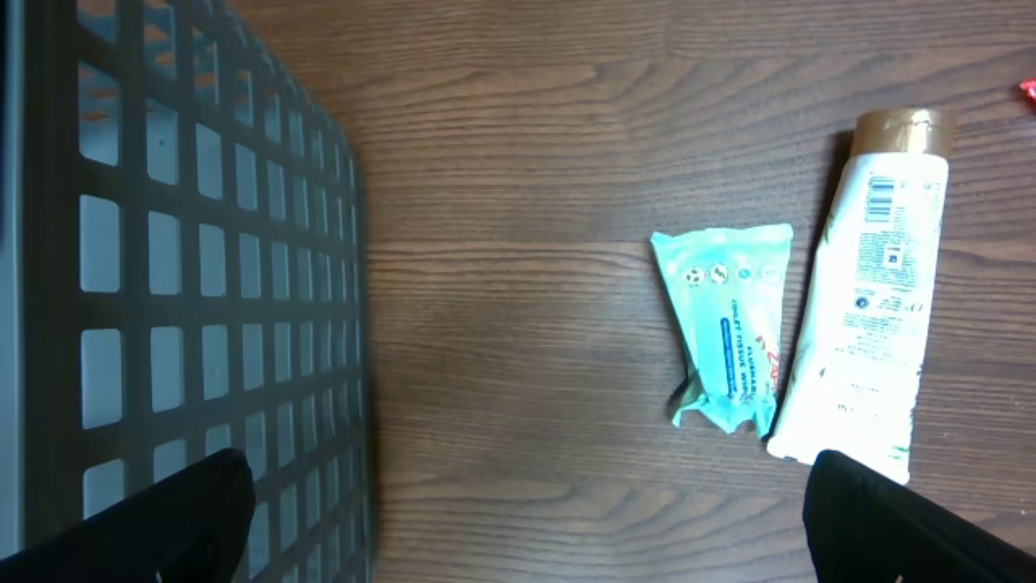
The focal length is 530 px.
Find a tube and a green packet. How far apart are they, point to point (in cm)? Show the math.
Tube: pixel (847, 413), depth ≈ 30.6 cm
Green packet: pixel (721, 264), depth ≈ 31.5 cm
Difference across the image ≈ 11.3 cm
Depth difference = 31.5 - 30.6 = 0.9 cm
Distance = √(difference across the image² + depth difference²) = √(11.3² + 0.9²) = 11.3 cm
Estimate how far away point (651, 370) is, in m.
0.348
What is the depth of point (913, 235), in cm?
28.9
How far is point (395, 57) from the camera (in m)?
0.381
